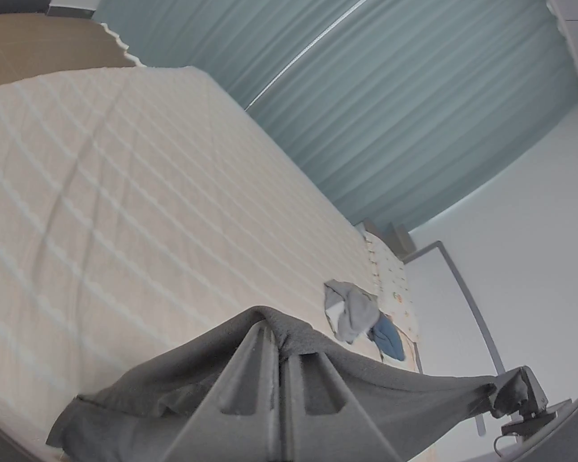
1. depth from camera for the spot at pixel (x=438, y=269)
1.50 m.
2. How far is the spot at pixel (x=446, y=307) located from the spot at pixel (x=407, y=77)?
1.50 m.
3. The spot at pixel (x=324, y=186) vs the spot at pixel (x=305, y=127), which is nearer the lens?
The spot at pixel (x=305, y=127).
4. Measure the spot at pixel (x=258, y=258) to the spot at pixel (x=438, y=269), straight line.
1.44 m.
